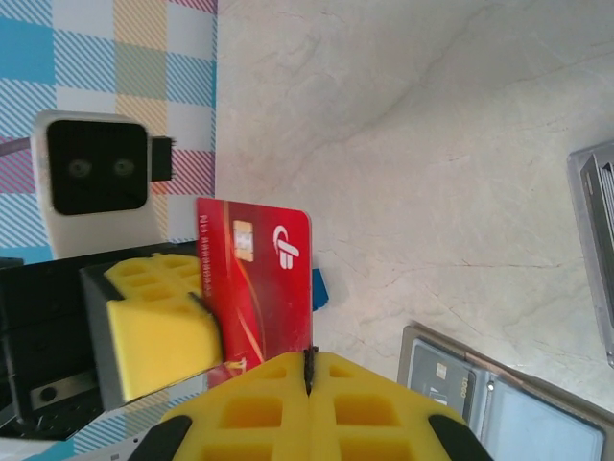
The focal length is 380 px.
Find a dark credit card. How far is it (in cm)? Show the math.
Location: (439, 378)
Opposite edges: (412, 361), (472, 395)
Span in pixels = √((472 − 412)² + (395 − 361)²) = 69 px
Physical span ≈ 5.5 cm
Depth = focal length × physical span / span in pixels = 380 × 5.5 / 69 = 30.3 cm
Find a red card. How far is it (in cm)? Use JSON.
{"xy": [254, 247], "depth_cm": 10.1}
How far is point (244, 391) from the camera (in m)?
0.07
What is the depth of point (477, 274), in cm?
27.4
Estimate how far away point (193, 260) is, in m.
0.16
